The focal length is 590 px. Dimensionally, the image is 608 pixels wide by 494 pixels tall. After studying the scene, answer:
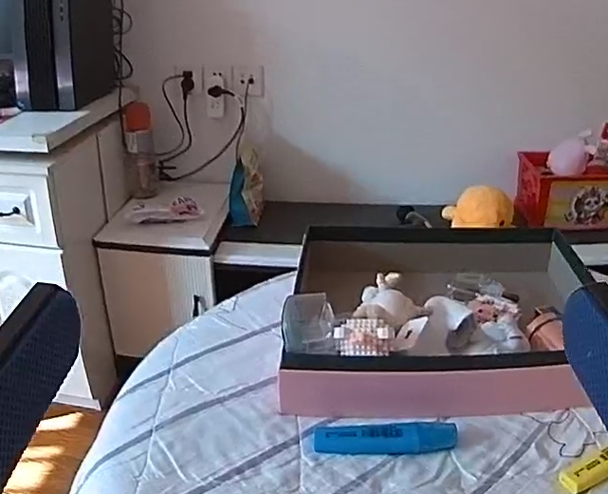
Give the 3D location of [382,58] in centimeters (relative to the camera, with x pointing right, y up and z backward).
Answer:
(21.6, 50.9, -152.4)

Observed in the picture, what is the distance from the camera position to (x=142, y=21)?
1.521 m

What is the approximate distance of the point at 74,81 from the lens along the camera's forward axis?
1286mm

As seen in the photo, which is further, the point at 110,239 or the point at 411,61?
the point at 411,61

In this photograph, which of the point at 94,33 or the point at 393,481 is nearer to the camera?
the point at 393,481

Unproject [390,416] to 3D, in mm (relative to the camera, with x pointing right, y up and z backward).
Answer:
(66, -136, -446)

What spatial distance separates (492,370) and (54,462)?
1191mm

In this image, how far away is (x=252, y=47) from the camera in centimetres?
153.2

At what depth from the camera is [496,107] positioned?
1559 millimetres

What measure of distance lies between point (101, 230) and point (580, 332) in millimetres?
1437

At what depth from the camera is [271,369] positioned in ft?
1.651

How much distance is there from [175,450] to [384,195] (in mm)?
1355

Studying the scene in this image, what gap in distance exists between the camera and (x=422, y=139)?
1610 mm

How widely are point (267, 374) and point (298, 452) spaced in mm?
98

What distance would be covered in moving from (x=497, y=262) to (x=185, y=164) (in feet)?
3.942

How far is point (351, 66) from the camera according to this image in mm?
1540

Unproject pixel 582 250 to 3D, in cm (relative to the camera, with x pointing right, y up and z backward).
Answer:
(69.7, -3.4, -135.9)

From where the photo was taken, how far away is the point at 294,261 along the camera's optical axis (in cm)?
138.2

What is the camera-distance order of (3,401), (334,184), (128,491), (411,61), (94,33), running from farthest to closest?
(334,184) > (411,61) > (94,33) > (128,491) > (3,401)

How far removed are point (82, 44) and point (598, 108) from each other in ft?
4.748

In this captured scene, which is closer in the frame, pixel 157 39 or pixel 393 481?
pixel 393 481

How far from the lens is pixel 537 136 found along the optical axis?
5.200 ft

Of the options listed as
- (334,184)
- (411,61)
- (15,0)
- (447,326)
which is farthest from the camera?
(334,184)
